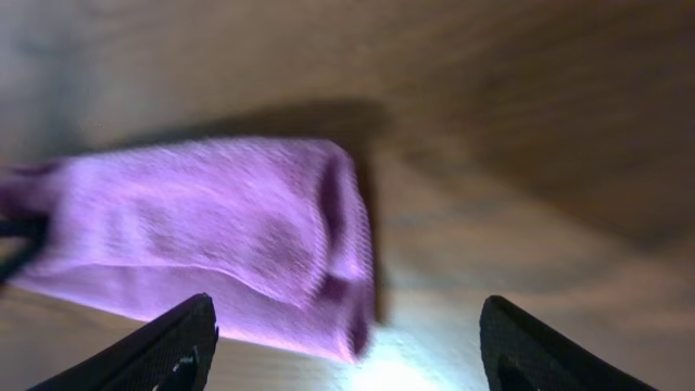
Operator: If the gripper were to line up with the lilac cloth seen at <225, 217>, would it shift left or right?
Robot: left
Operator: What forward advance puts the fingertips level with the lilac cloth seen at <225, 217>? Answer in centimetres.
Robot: Approximately 9.2cm.
